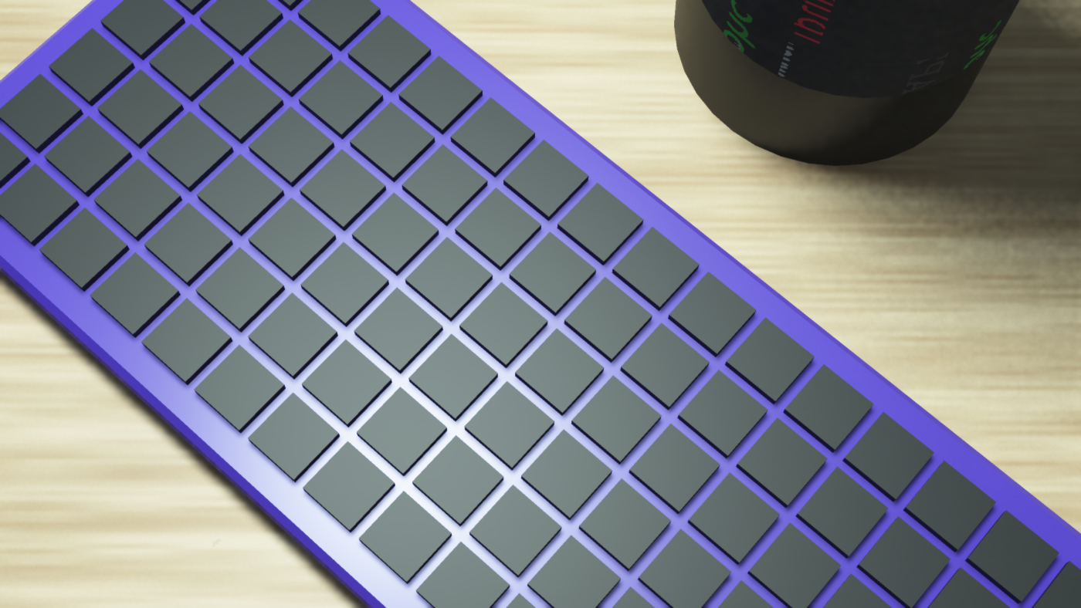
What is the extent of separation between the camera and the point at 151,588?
0.407m

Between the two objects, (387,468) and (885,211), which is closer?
(387,468)

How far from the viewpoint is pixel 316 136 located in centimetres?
43.4

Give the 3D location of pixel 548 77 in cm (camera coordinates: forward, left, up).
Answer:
(46.1, -0.2, 6.4)

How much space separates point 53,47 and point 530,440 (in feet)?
0.564

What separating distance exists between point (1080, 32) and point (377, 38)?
20.2 centimetres

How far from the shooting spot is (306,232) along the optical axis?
424mm

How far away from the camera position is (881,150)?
44.7 centimetres

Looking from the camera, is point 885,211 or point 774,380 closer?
point 774,380

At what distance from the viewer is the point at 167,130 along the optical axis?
1.434ft

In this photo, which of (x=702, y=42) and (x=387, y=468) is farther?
(x=702, y=42)

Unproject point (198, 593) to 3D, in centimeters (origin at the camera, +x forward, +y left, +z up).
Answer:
(40.7, 8.6, -7.2)

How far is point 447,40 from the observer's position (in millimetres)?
448

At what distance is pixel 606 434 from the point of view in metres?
0.406

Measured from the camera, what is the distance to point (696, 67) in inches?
17.75

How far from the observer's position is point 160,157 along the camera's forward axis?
0.431 m

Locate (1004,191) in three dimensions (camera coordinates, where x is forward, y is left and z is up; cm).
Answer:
(45.1, -12.9, 3.1)

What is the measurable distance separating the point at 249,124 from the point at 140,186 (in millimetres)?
33

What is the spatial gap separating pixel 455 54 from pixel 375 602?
0.151m

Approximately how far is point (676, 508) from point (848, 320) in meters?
0.076

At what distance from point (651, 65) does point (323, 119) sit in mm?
95
